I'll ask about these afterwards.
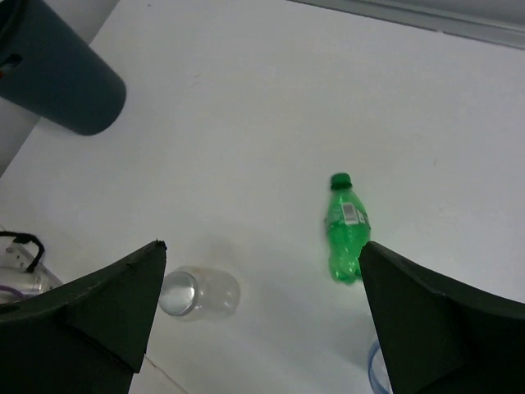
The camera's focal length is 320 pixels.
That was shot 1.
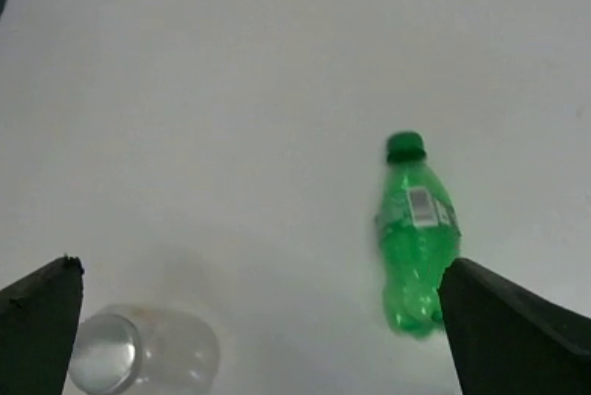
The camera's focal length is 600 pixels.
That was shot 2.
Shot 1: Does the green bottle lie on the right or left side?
right
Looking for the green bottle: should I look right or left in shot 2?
right
